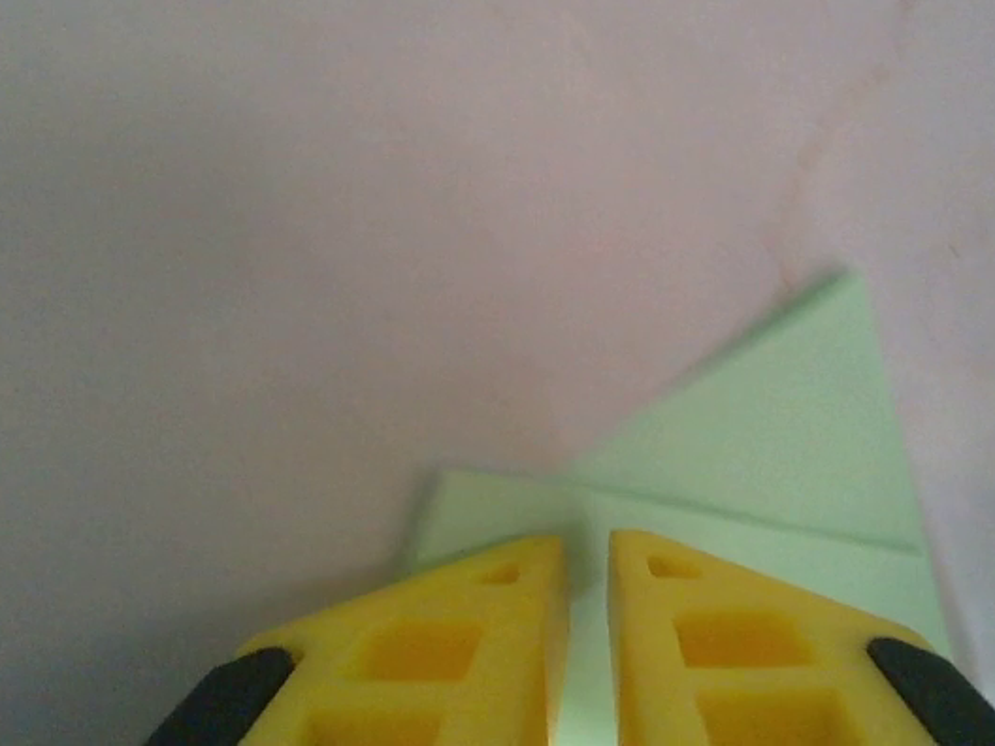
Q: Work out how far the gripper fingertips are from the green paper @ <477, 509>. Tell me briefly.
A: The distance from the fingertips to the green paper @ <477, 509> is 0.016 meters.
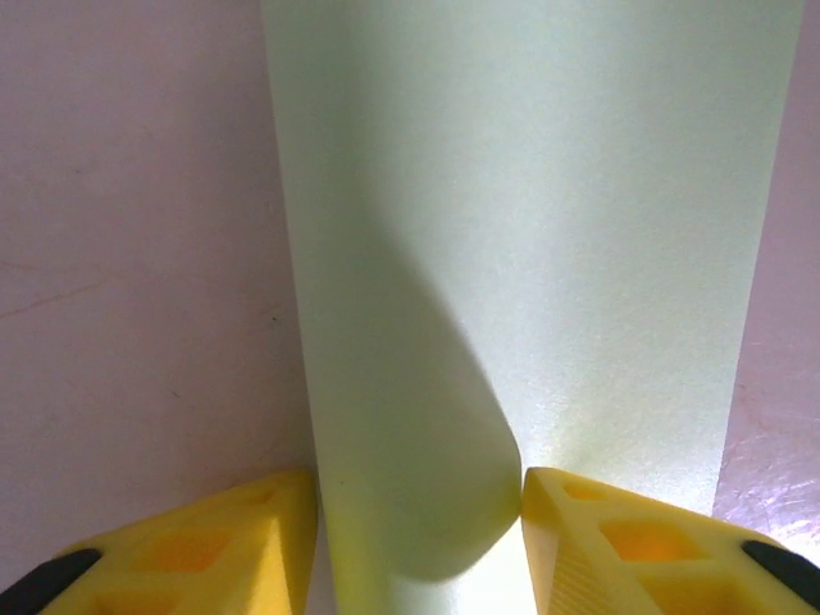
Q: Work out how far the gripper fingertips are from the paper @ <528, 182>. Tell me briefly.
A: The distance from the fingertips to the paper @ <528, 182> is 0.059 meters.
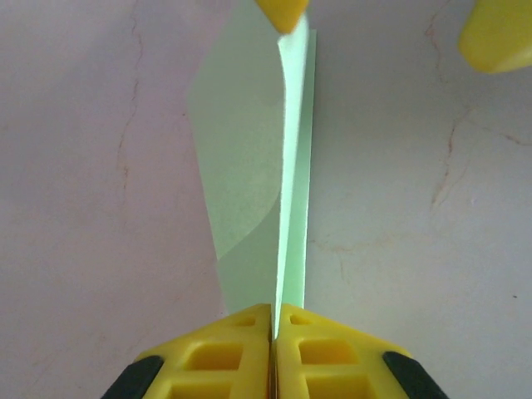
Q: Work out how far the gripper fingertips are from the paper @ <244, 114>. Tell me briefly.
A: The distance from the fingertips to the paper @ <244, 114> is 0.099 meters.
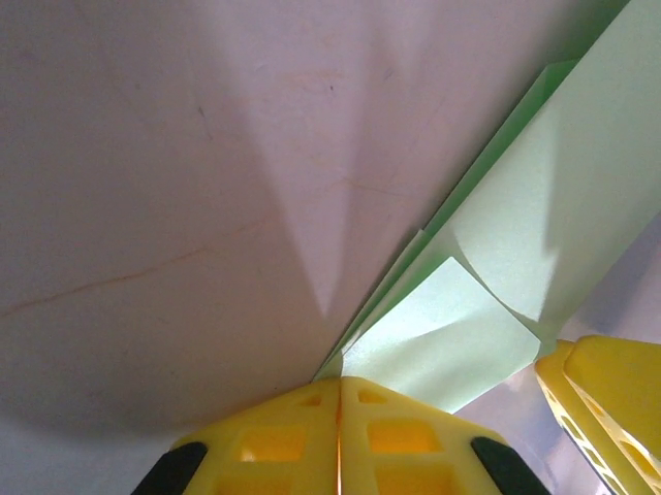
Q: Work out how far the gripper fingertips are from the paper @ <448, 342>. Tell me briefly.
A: The distance from the fingertips to the paper @ <448, 342> is 0.031 meters.
